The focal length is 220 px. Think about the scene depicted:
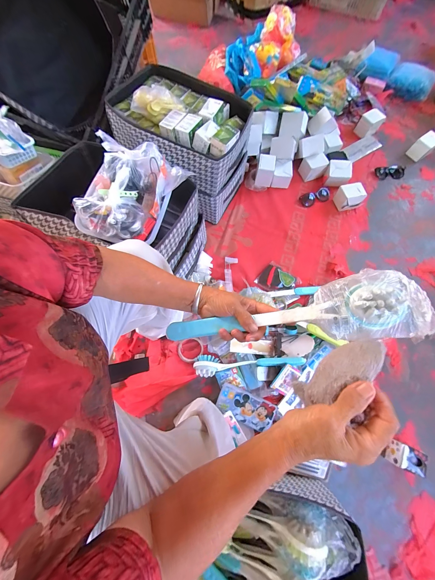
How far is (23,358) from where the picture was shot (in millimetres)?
165

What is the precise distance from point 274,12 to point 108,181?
42.99 inches

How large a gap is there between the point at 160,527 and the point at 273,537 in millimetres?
496

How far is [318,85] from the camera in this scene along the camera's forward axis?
37.74 inches

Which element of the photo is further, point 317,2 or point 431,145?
point 317,2

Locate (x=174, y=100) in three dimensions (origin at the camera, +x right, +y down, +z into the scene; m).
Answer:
(-0.133, -0.581, 0.670)

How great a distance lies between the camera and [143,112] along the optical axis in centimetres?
68.2

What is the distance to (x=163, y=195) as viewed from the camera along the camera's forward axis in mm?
626

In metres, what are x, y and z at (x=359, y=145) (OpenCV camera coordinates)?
(0.718, -0.729, 1.103)

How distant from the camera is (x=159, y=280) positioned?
13.93 inches

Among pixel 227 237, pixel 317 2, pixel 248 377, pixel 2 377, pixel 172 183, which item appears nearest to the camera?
pixel 2 377

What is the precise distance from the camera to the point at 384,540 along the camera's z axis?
2.044 ft

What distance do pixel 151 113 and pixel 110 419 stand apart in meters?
0.826

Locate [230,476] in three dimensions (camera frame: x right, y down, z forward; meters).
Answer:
(0.014, 0.210, 0.245)

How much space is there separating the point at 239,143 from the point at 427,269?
2.985ft

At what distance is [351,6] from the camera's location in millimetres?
1608

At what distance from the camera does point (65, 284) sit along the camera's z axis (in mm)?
266

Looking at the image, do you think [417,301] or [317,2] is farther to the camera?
[317,2]

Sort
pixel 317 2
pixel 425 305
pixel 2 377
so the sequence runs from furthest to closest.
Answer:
pixel 317 2 → pixel 425 305 → pixel 2 377

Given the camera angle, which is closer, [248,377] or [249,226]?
[248,377]

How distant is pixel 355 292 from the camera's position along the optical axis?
1.017 ft

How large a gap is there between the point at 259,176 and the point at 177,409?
38.76 inches

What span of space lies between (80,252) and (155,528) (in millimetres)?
338
